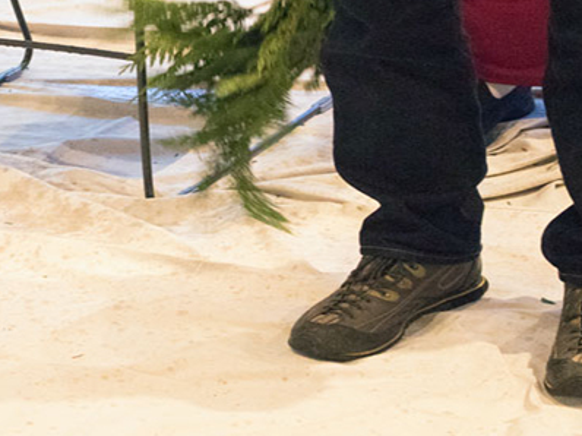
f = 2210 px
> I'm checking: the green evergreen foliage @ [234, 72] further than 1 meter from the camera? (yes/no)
yes
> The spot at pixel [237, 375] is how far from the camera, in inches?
107.7 inches
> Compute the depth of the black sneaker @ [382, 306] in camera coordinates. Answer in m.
2.756 meters
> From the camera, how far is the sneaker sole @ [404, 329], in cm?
278.1 centimeters
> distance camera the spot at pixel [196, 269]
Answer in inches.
118.1 inches
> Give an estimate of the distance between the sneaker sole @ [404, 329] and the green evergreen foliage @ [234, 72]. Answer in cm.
40.3 centimeters
